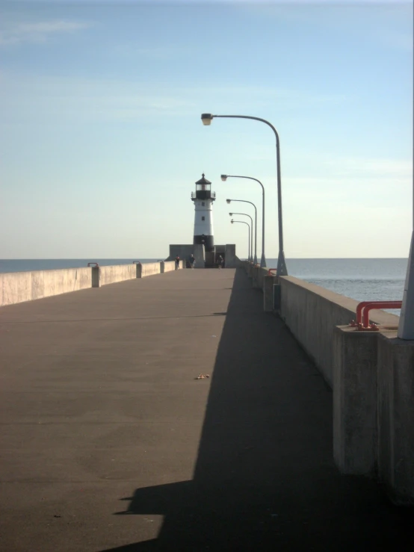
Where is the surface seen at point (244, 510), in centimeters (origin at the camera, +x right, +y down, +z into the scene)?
(26, 162, 530)

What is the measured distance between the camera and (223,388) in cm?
999

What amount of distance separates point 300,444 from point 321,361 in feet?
12.6

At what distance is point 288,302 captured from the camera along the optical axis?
57.7 ft

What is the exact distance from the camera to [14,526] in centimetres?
496

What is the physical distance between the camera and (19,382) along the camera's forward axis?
33.8ft

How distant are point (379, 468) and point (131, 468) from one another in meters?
2.01

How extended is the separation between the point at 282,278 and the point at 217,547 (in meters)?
15.7

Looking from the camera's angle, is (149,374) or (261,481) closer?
(261,481)

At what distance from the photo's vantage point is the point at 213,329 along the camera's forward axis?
58.4 feet

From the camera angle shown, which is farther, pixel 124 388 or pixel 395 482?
pixel 124 388

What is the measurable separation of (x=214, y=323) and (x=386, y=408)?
13869 mm

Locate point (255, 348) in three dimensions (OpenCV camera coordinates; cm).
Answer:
(89, 132, 1404)

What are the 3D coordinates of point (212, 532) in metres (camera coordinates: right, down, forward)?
(0.04, 1.63, 4.87)

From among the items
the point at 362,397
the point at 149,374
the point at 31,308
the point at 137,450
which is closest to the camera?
the point at 362,397

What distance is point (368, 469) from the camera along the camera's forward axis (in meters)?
5.89

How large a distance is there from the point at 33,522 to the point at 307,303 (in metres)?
8.66

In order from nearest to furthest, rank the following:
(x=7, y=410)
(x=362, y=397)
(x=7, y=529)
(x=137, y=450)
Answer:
(x=7, y=529) < (x=362, y=397) < (x=137, y=450) < (x=7, y=410)

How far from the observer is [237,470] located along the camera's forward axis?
630 cm

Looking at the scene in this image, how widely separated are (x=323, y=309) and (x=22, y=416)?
459cm

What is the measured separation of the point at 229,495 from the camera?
5.64 metres

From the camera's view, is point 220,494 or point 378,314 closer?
point 220,494

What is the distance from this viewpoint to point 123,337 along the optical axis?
15750 millimetres
